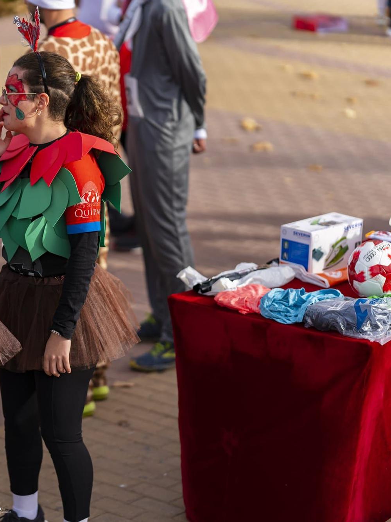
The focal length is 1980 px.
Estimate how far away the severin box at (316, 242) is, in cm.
818.0
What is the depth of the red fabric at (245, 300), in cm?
752.3
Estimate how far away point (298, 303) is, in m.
7.297
